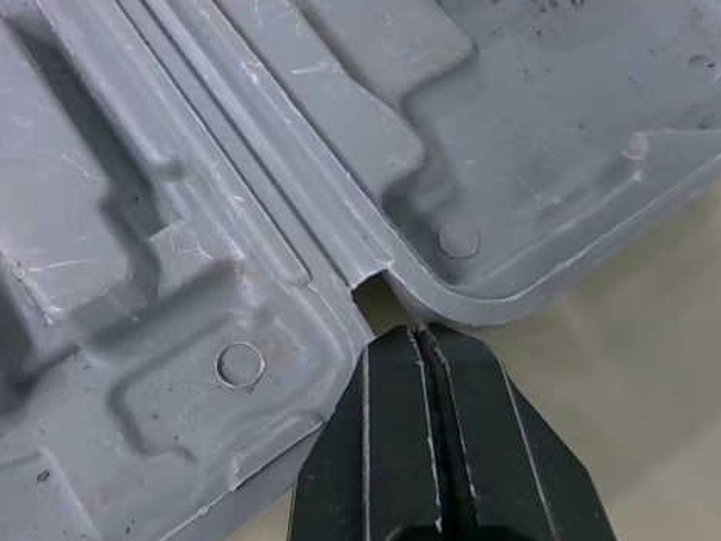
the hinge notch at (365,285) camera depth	10.7 cm
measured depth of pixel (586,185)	11.4 cm
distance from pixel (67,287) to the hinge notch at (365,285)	4.8 cm
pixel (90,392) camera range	9.9 cm
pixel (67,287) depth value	9.4 cm
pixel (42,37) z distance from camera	12.1 cm
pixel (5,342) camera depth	10.1 cm
